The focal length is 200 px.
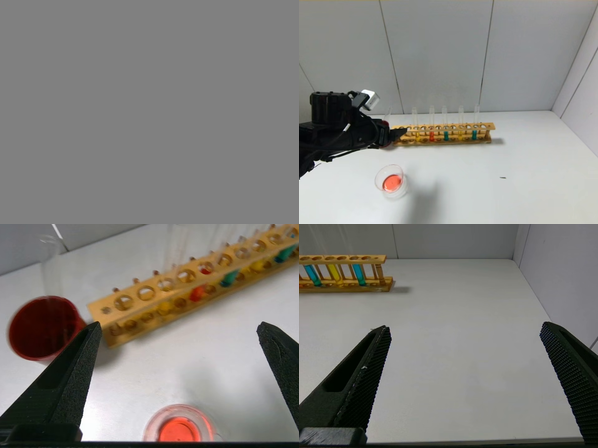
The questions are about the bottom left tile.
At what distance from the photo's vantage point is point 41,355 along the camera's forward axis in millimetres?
280

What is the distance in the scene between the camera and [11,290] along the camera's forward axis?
36.5 centimetres

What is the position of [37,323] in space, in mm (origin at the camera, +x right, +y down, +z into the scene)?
(-147, -16, 274)

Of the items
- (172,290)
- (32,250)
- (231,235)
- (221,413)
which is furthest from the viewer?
(231,235)

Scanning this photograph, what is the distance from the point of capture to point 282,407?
0.28 m

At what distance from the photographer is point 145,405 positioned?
0.29 m

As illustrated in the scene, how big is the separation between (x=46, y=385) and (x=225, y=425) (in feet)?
0.87

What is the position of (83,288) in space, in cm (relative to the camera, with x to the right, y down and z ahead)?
(-11.4, -8.3, 35.9)

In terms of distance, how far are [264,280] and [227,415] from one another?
9.76 inches

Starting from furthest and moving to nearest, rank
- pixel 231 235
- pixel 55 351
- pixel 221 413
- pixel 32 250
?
1. pixel 231 235
2. pixel 32 250
3. pixel 55 351
4. pixel 221 413

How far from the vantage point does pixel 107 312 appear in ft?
0.80

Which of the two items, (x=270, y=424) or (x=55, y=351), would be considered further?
(x=55, y=351)

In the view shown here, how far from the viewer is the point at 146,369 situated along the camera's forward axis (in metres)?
0.30

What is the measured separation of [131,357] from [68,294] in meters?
0.16

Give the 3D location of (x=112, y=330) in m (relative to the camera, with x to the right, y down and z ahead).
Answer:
(-0.055, -0.008, 0.309)

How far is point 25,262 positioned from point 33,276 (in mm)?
28

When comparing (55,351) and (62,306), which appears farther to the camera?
(55,351)

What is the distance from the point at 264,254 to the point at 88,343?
27.9cm

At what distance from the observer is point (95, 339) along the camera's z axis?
11.3 centimetres

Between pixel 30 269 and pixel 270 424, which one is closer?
pixel 270 424

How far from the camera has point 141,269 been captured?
1.206 feet

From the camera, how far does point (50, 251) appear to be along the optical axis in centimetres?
37.5

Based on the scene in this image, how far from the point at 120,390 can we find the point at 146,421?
0.185 ft
